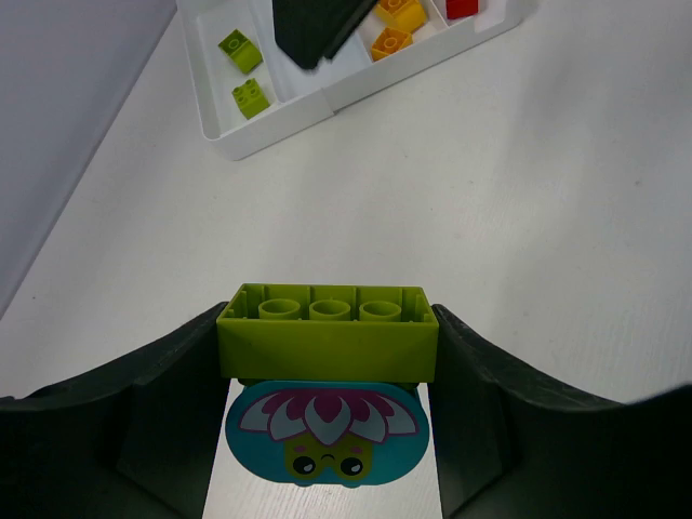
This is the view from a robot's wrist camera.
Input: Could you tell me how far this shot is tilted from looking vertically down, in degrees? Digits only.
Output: 26
